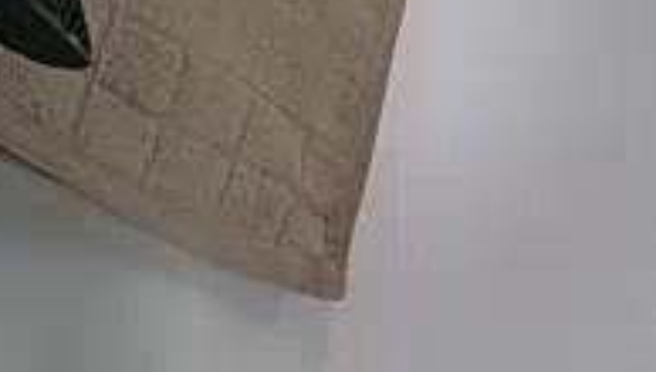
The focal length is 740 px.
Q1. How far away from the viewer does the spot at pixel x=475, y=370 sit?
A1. 34.6 cm

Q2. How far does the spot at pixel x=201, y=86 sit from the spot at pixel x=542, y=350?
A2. 22.3 cm

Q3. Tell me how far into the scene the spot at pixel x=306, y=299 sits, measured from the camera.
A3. 30.0 cm

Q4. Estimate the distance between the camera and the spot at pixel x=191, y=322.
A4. 27.1 cm

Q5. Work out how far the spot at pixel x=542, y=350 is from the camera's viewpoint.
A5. 37.6 cm

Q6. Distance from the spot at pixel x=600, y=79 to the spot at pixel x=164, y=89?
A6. 28.9 cm

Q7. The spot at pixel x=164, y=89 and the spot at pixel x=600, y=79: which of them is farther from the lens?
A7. the spot at pixel x=600, y=79

